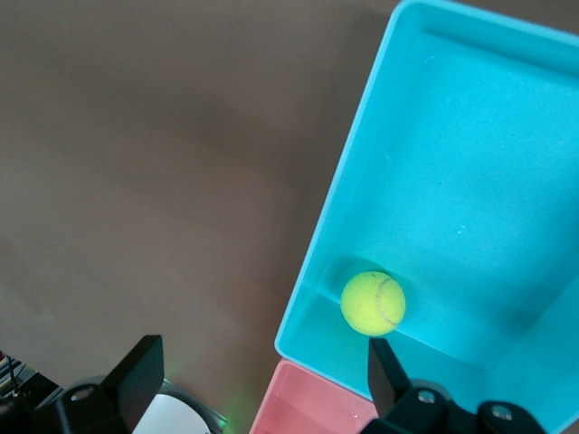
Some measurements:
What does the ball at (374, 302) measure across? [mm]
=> 66
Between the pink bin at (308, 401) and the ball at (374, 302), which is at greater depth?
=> pink bin
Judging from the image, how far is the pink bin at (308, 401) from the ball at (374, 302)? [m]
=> 0.26
